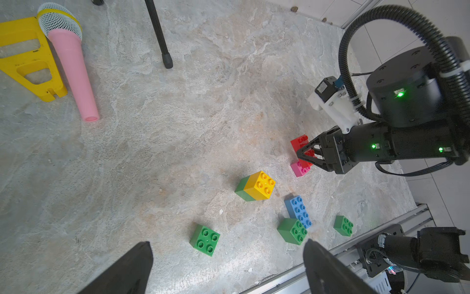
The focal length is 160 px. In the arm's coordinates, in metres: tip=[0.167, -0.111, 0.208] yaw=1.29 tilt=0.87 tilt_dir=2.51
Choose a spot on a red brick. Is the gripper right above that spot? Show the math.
Red brick: pixel (299, 142)
Where the gripper would land: (182, 226)
Offset right in the picture ≈ 0.239 m
Offset up in the picture ≈ 0.160 m
Picture right, in the arm's axes = (cos(yaw), sin(yaw)) = (cos(1.29), sin(1.29)) = (0.277, 0.961)
Picture up, in the arm's axes = (-sin(yaw), cos(yaw)) = (-0.961, 0.277)
Move = offset right · picture right + offset up · picture up = 0.239 · (0.277, 0.961) + 0.160 · (-0.961, 0.277) = (-0.088, 0.274) m
New position = tip + move = (0.167, -0.111) + (-0.088, 0.274) = (0.079, 0.163) m
Distance to move = √((-0.088)² + 0.274²) = 0.288 m
Lined up (within 0.02 m)? 0.288 ≥ 0.02, so no
